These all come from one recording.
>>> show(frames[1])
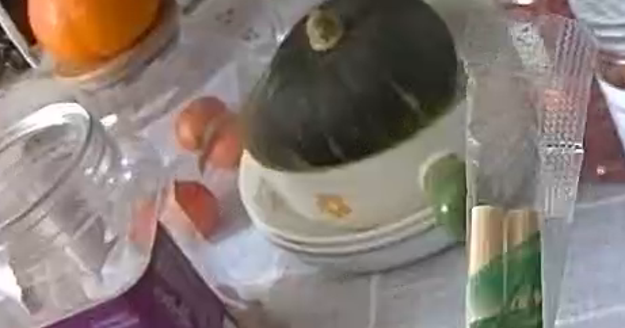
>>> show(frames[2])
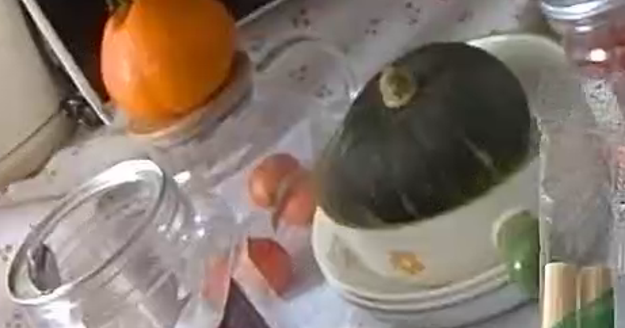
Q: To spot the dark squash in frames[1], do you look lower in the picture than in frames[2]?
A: No.
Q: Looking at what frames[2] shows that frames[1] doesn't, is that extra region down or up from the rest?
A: Up.
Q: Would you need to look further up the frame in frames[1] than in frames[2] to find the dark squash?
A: Yes.
